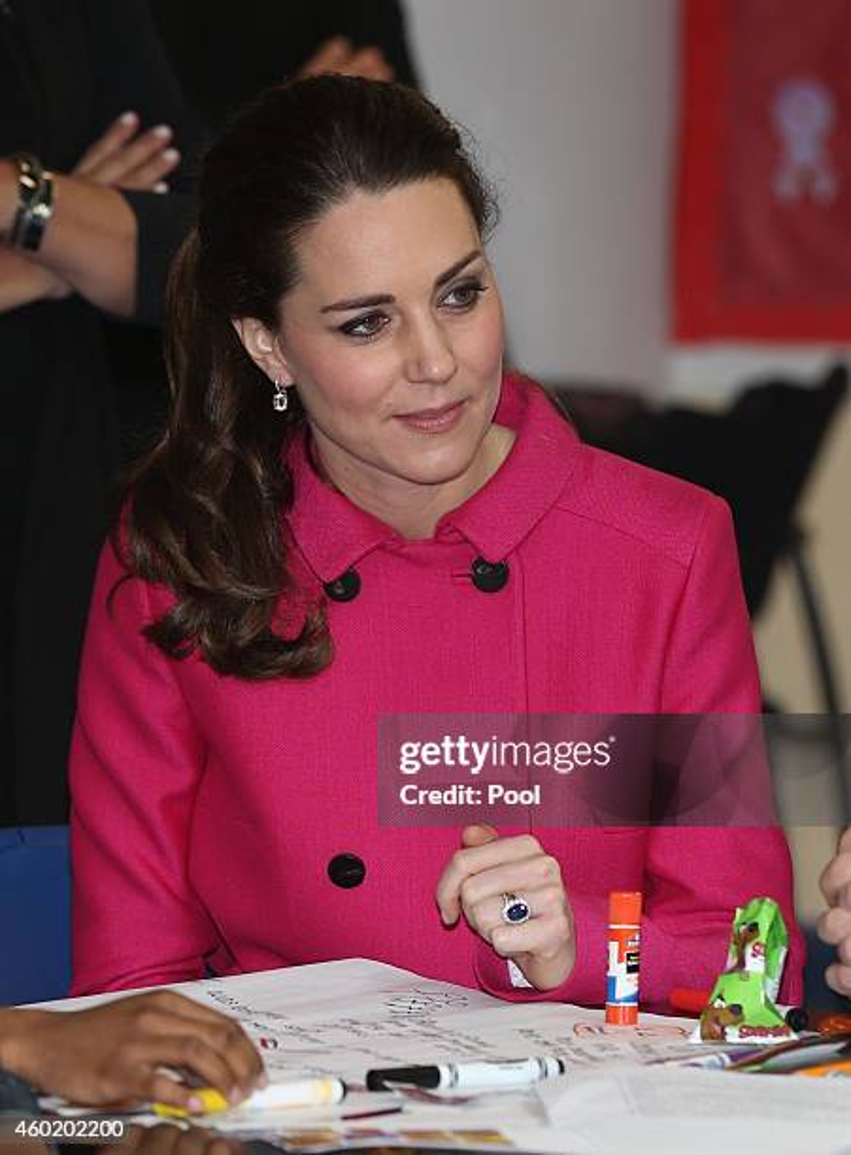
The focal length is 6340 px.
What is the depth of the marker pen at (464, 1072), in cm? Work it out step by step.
Edges: (365, 1082), (565, 1071)
Physical span across the view ~ 12.7 cm
Apparent span = sqrt((565 - 365)**2 + (1082 - 1071)**2) = 200 px
Depth = focal length * physical span / apparent span = 6340 * 12.7 / 200 = 402.6 cm
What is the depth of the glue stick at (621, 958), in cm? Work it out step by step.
Edges: (626, 891), (621, 1026)
Physical span across the view ~ 8.9 cm
Apparent span = sqrt((626 - 621)**2 + (1026 - 891)**2) = 135 px
Depth = focal length * physical span / apparent span = 6340 * 8.9 / 135 = 418.0 cm
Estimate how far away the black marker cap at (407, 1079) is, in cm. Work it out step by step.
Edges: (365, 1081), (440, 1077)
Physical span across the view ~ 4.8 cm
Apparent span = sqrt((440 - 365)**2 + (1081 - 1077)**2) = 75 px
Depth = focal length * physical span / apparent span = 6340 * 4.8 / 75 = 405.8 cm
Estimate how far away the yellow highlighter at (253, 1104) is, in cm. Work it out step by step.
Edges: (152, 1106), (345, 1090)
Physical span across the view ~ 12.2 cm
Apparent span = sqrt((345 - 152)**2 + (1106 - 1090)**2) = 194 px
Depth = focal length * physical span / apparent span = 6340 * 12.2 / 194 = 398.7 cm
